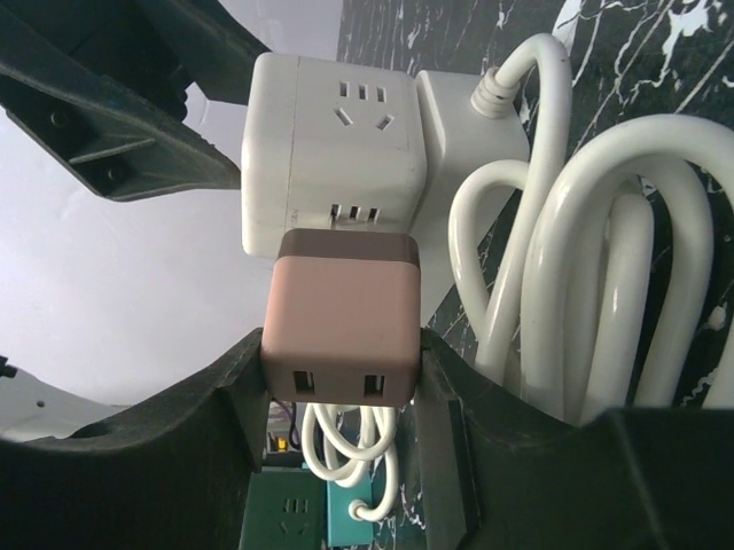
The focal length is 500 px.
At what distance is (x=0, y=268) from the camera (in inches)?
26.95

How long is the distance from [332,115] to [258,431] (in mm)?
96

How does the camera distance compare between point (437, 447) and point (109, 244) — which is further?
point (109, 244)

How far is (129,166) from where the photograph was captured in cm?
21.5

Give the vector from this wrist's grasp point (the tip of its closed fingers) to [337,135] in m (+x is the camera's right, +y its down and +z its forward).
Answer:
(-0.002, -0.062, 0.003)

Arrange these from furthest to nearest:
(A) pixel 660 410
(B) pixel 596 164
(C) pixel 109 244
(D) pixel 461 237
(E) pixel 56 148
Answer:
(C) pixel 109 244
(E) pixel 56 148
(D) pixel 461 237
(B) pixel 596 164
(A) pixel 660 410

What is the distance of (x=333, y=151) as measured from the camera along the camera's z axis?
0.150 metres

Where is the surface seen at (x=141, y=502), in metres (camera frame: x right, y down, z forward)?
(-0.028, 0.028, 0.061)

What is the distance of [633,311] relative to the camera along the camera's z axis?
0.096 meters

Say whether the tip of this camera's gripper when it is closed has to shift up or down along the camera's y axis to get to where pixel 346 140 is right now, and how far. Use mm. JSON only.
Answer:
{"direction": "up", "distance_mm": 60}

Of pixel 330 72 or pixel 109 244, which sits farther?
pixel 109 244

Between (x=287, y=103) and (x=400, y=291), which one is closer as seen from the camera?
(x=400, y=291)

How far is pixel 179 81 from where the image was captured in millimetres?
231

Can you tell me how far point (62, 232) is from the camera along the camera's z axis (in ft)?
2.198

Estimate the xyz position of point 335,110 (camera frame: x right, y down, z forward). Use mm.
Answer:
(-10, -52, 158)

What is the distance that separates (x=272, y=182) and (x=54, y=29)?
0.395 feet

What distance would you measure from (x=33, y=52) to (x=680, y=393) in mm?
216

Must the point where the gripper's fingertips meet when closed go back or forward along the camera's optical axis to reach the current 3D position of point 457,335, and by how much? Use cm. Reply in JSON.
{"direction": "forward", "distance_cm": 6.9}

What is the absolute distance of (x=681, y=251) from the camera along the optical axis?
0.096 meters

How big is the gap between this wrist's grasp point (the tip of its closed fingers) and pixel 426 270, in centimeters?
6.7

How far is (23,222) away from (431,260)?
66.4 centimetres

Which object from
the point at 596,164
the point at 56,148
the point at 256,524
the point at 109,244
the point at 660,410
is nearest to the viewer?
the point at 660,410

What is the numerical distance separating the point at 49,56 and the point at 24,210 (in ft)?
1.900

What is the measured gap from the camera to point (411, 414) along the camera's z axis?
274 millimetres

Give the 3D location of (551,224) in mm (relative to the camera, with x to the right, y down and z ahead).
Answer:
(35, -10, 95)

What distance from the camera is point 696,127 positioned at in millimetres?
83

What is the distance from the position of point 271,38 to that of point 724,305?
0.583 m
